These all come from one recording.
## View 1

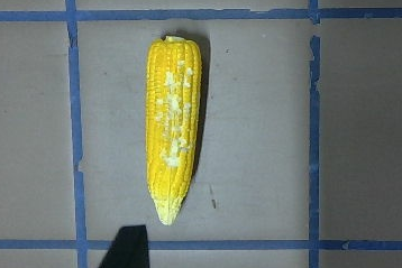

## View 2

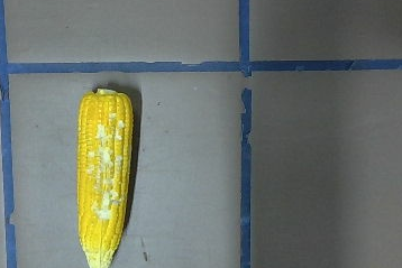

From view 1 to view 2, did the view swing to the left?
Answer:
No.
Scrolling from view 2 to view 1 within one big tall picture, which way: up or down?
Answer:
Down.
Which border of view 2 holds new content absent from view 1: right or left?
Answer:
Right.
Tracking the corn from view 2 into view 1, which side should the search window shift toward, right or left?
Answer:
Right.
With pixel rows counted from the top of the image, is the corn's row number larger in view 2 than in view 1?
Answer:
Yes.
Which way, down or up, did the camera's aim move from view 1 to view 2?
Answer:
Up.
